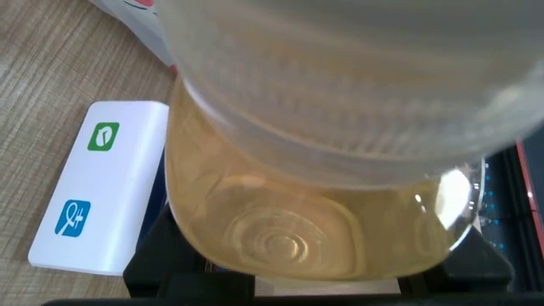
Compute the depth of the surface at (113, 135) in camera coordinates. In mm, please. Its depth is about 152 millimeters.
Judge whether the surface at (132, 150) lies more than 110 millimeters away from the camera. Yes.
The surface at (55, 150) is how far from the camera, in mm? Its depth is about 150 millimeters.
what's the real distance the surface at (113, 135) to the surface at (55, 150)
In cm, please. Straight line: 3 centimeters.
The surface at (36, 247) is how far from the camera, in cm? Depth: 13 centimeters.
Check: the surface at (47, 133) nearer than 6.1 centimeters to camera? No.
